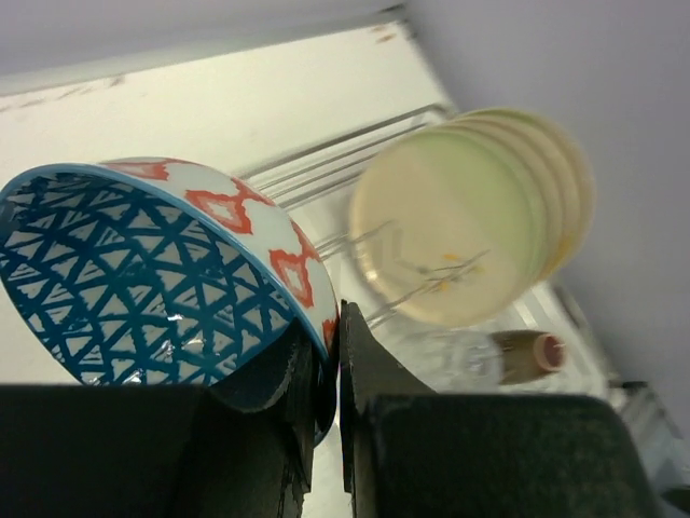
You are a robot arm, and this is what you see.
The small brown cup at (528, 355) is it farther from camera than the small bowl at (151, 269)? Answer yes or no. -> Yes
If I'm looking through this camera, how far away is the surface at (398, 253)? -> ~0.461 m
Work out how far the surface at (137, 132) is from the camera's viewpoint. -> ~0.470 m
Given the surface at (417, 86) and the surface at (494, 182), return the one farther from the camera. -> The surface at (417, 86)
